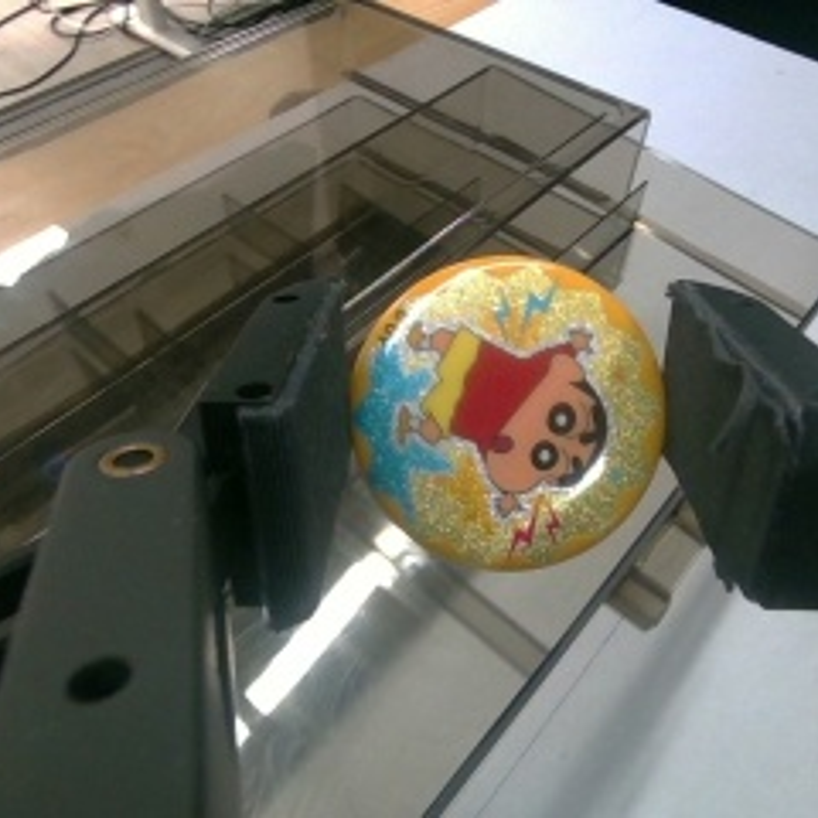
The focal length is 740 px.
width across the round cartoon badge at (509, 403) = 4.1 centimetres
